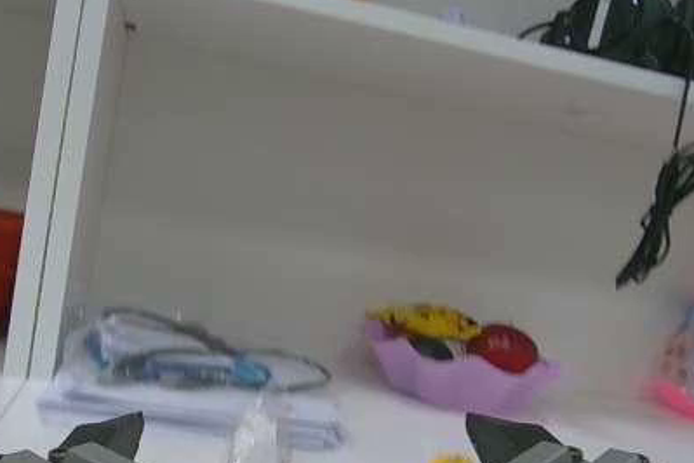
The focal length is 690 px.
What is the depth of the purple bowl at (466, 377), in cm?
68.2
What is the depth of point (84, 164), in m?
0.537
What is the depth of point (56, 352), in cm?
54.2
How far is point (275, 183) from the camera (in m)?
0.794
